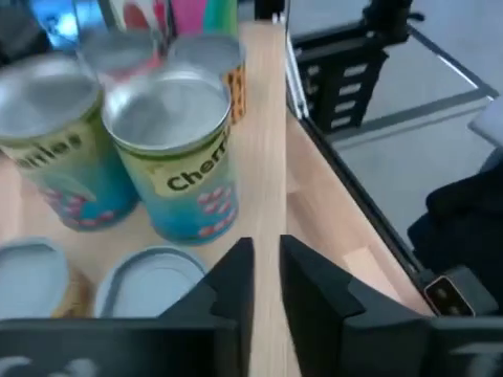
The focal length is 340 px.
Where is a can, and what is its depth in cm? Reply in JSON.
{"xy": [40, 97], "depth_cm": 18.3}
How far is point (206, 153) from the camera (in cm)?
16.9
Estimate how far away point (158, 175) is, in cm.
17.1
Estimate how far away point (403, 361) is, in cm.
4.2
